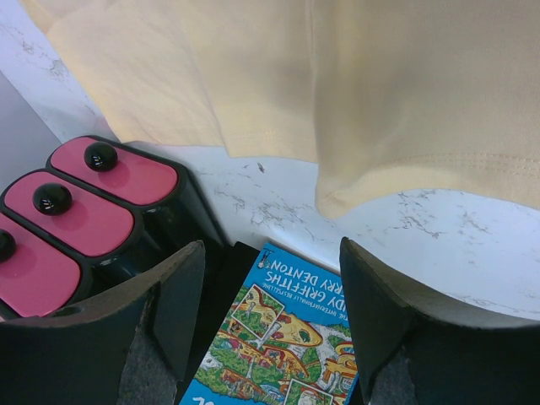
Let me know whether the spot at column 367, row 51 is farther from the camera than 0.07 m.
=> Yes
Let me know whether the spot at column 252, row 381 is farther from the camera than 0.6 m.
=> No
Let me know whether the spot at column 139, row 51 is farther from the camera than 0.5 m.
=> No
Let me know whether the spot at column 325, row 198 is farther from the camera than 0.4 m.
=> No
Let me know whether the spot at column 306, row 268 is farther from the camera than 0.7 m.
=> No
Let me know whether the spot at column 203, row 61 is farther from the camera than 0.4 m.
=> No
